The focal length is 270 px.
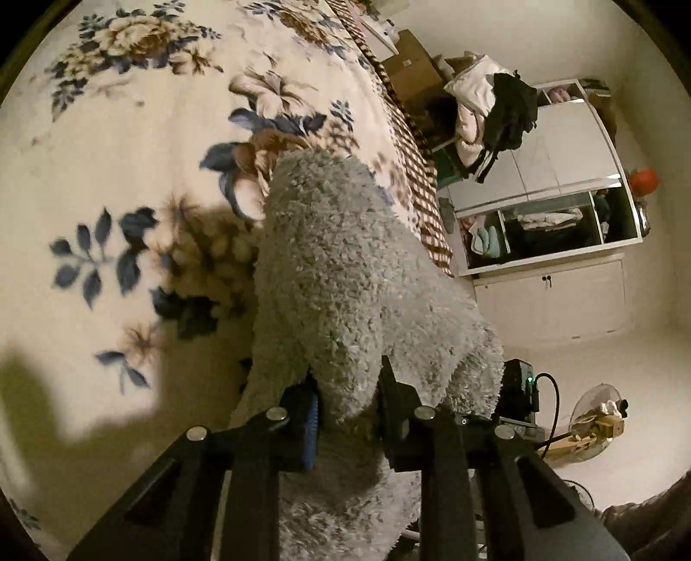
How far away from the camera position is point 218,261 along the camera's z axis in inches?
7.47

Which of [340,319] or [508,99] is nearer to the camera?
[340,319]

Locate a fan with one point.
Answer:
[596, 423]

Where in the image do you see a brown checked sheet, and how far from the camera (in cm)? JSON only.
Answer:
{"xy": [415, 181], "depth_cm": 50.2}

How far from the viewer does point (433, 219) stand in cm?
56.2

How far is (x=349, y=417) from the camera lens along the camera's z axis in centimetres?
8.7

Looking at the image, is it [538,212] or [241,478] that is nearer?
[241,478]

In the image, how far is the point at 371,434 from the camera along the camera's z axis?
0.085 m

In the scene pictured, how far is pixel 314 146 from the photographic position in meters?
0.299

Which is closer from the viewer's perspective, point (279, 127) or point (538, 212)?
point (279, 127)

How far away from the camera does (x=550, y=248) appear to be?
178.7 cm

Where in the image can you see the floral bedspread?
(108,173)

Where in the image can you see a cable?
[557,401]

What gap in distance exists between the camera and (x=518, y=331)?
7.901ft

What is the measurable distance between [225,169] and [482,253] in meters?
2.464

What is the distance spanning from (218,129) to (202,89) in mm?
60

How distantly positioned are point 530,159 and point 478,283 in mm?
1458

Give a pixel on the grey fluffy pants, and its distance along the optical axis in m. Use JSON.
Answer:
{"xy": [346, 259], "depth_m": 0.102}

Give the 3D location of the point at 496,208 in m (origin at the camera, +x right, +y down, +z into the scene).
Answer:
(1.364, -0.761, 2.066)

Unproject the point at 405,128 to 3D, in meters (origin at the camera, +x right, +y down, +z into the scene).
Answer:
(0.139, -0.386, 0.534)

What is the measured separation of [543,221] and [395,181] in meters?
2.165

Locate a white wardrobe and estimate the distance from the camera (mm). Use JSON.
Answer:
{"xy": [549, 225], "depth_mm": 1765}

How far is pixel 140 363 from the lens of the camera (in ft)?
0.432
